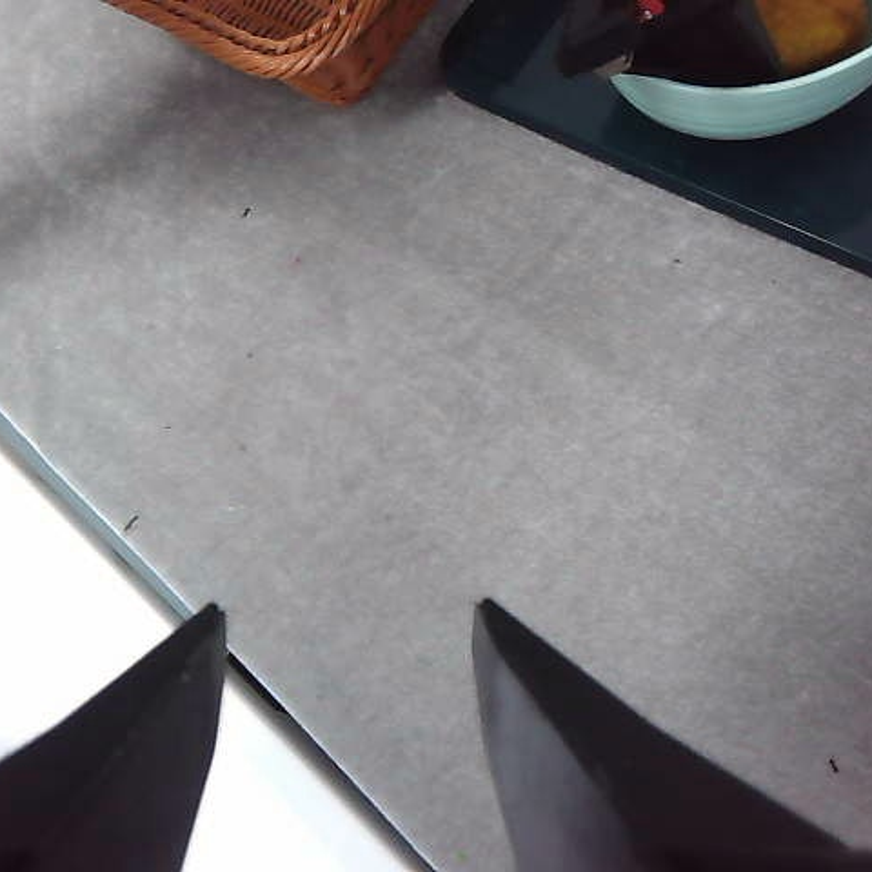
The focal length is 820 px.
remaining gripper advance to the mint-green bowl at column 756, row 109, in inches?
7.4 inches
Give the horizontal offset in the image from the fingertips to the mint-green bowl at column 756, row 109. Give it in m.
0.135 metres to the right
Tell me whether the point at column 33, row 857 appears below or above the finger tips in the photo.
below
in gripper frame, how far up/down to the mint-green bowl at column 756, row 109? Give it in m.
0.074 metres up
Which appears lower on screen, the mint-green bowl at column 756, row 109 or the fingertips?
the fingertips
